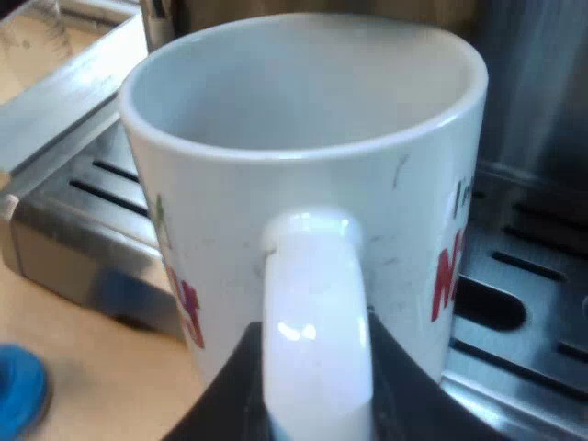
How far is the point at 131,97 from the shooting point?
0.132m

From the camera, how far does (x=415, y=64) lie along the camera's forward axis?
0.153 metres

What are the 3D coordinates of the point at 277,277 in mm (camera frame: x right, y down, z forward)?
(-4, 8, 96)

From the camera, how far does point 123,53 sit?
359 millimetres

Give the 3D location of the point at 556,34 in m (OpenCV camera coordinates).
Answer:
(0.094, -0.073, 0.209)

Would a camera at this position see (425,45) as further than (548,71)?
No

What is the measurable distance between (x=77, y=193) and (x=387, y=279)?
190 mm

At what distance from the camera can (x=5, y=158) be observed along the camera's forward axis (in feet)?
0.959

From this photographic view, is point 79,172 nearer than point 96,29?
Yes

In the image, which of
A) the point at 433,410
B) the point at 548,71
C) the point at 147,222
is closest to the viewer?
the point at 433,410

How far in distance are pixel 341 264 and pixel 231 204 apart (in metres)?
0.026

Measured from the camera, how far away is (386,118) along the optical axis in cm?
16.5

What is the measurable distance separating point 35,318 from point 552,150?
260 millimetres

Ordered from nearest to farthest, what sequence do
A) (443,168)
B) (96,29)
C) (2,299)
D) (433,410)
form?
(433,410)
(443,168)
(2,299)
(96,29)

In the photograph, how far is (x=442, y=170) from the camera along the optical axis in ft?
0.377

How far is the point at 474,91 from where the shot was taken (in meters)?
0.122

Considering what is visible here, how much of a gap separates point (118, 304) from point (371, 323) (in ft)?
0.636

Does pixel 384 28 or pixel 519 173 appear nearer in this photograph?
pixel 384 28

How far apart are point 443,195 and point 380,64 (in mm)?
56

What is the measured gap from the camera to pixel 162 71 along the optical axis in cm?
14.7

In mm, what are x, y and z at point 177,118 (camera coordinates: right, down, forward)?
(-34, -31, 155)

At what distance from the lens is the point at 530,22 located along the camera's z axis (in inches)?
8.30
